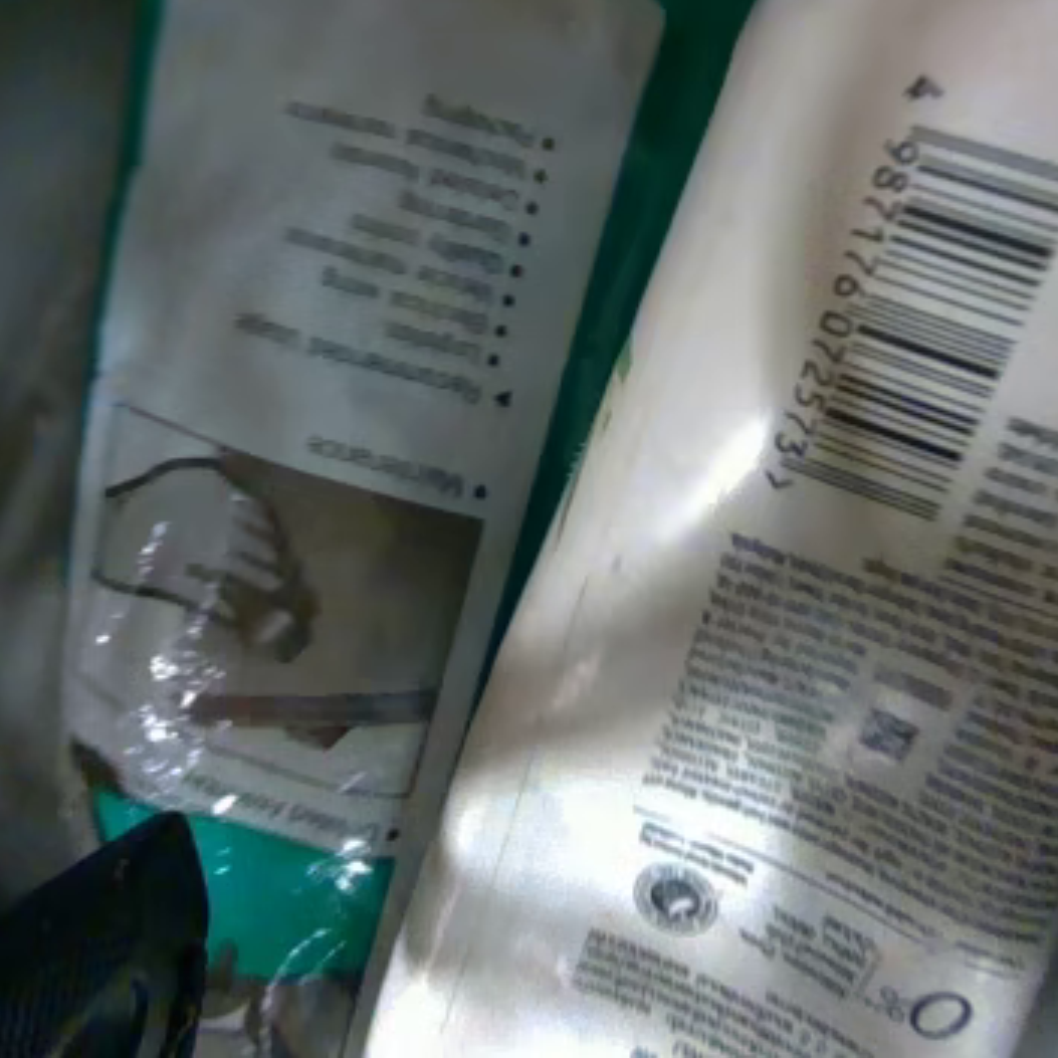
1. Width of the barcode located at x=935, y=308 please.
1.2 cm.
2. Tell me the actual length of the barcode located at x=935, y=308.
2.6 cm.
